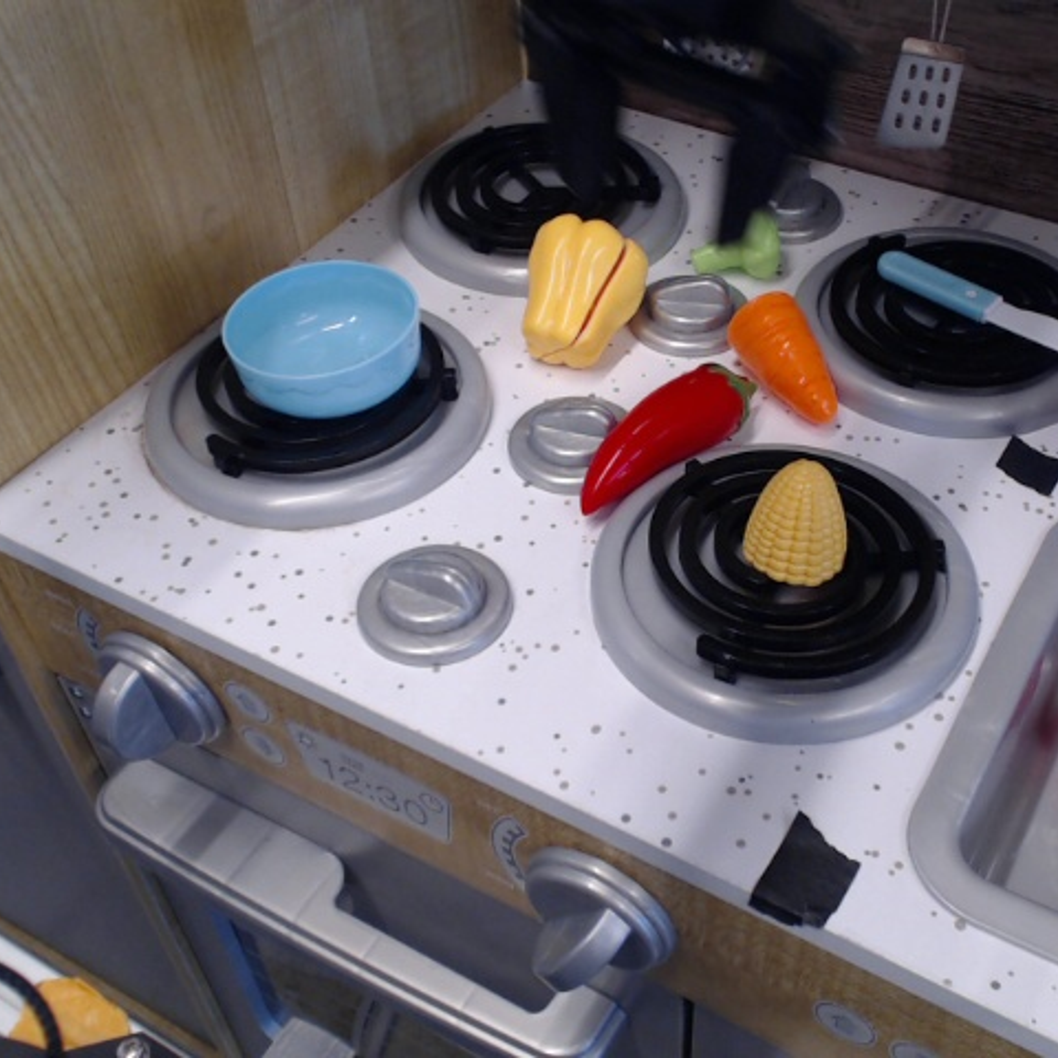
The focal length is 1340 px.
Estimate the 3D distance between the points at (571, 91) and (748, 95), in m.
0.053
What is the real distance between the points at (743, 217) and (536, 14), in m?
0.085
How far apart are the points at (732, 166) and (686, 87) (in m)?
0.027
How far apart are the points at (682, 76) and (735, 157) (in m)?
0.028
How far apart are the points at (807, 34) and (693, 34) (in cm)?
3.1
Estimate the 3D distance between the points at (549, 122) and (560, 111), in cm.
0.6
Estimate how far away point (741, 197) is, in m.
0.388
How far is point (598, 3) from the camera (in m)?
0.389
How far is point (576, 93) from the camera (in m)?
0.391
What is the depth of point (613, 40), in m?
0.387
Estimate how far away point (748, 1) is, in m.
0.373
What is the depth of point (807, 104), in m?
0.375
